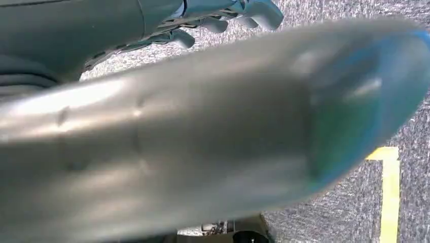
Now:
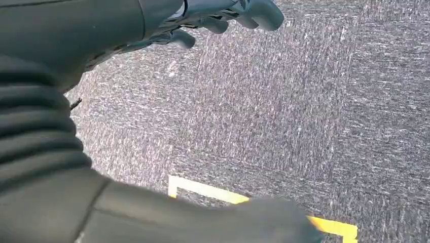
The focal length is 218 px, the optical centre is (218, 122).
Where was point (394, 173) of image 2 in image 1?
out of view
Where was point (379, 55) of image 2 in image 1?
out of view
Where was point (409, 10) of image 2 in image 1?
out of view
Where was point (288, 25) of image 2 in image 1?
out of view
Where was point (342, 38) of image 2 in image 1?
out of view
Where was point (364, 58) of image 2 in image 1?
out of view
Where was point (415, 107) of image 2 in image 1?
out of view
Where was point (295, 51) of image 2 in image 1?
out of view
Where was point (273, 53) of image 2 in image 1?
out of view
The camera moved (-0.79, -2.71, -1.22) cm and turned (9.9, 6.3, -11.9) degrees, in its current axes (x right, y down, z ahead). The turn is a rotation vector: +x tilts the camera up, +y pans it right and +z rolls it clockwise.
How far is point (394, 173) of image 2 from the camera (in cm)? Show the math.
In image 1: out of view, so can't triangulate
Estimated depth ≈ 47.0 cm
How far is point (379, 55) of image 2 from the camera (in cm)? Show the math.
In image 1: out of view, so can't triangulate
Estimated depth ≈ 53.0 cm
